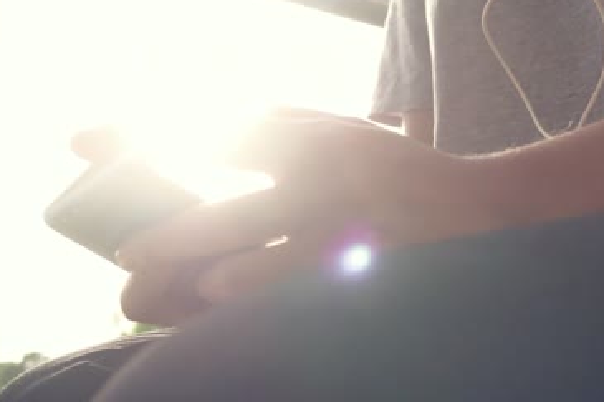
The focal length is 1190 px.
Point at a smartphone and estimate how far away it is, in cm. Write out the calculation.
Pixel: (115, 205)
Opposite edges: (47, 222), (191, 192)
Size in the image = sqrt((191 - 47)^2 + (222 - 192)^2) = 147 px
True size ≈ 7.5 cm
Distance from the camera = focal length * true size / size in the image = 1190 * 7.5 / 147 = 60.7 cm
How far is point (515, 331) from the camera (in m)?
0.428
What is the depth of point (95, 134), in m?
0.595
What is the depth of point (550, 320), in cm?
42.9
